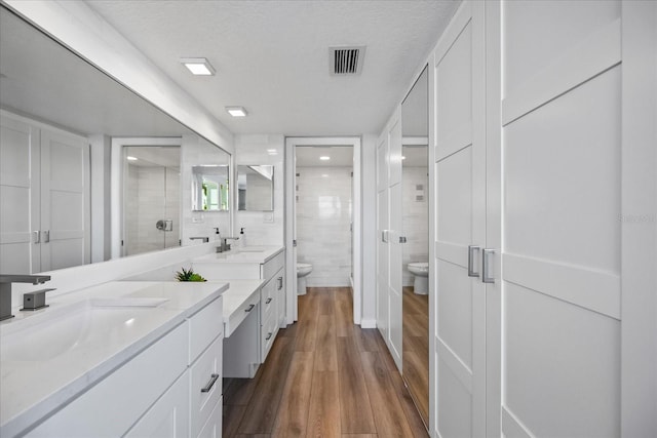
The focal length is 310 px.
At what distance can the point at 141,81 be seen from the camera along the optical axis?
1818mm

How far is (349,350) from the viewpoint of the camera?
3.02m

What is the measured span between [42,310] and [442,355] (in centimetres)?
172

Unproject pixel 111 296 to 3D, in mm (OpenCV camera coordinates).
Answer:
(-958, 344, 1359)

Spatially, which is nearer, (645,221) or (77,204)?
(645,221)

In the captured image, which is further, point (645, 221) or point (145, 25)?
point (145, 25)

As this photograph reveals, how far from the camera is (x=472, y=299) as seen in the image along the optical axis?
4.09 feet

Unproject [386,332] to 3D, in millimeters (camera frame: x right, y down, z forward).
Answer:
(574, 1128, 3049)

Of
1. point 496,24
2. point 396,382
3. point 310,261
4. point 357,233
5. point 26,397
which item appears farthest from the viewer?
point 310,261

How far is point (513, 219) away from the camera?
98cm

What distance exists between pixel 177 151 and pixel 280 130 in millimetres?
1426

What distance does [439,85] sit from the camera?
1.60 m

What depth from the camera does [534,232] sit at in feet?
2.89

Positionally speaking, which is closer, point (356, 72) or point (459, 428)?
point (459, 428)

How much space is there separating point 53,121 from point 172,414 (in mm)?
1290

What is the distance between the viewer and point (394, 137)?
2.65m

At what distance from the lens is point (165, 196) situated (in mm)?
2209

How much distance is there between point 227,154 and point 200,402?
2.68 meters

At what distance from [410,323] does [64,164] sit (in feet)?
7.04

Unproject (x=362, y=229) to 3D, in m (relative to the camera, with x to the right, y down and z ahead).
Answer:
(0.42, 0.12, 3.72)

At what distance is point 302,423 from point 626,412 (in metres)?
1.76

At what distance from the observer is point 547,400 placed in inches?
32.5

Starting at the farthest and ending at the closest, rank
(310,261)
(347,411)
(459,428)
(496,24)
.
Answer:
1. (310,261)
2. (347,411)
3. (459,428)
4. (496,24)
